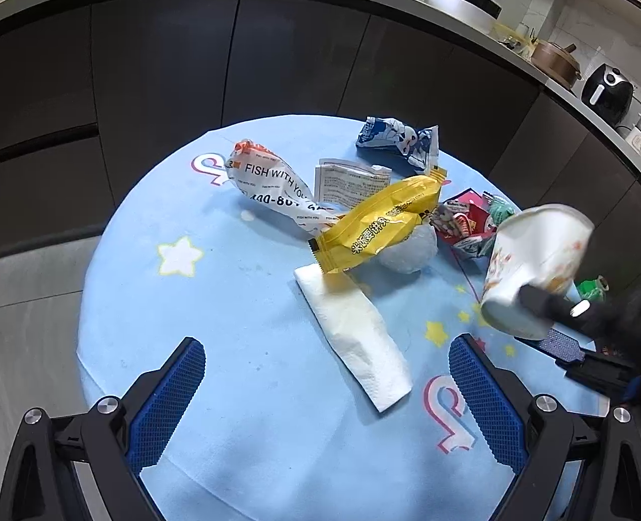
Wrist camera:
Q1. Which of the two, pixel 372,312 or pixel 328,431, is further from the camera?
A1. pixel 372,312

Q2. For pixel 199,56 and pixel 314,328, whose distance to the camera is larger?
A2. pixel 199,56

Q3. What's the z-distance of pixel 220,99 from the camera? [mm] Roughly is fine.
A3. 674

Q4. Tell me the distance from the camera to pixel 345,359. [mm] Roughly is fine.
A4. 198

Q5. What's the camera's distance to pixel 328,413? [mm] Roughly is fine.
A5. 178

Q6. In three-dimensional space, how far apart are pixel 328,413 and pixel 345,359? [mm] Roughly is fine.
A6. 38

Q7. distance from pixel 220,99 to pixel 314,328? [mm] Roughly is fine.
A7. 688

